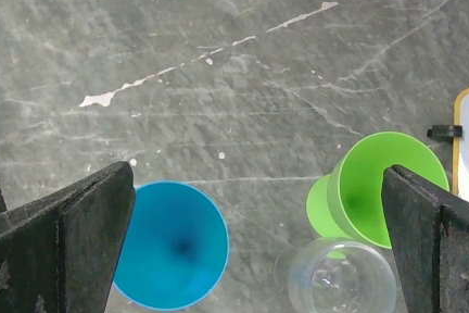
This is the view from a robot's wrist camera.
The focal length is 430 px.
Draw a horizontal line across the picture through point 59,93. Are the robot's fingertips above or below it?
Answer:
The robot's fingertips appear below point 59,93 in the picture.
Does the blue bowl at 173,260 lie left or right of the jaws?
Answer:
Should be left.
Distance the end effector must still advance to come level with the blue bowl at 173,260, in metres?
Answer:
0.069 m along the approach axis.
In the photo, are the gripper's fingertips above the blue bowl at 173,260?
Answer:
Yes.
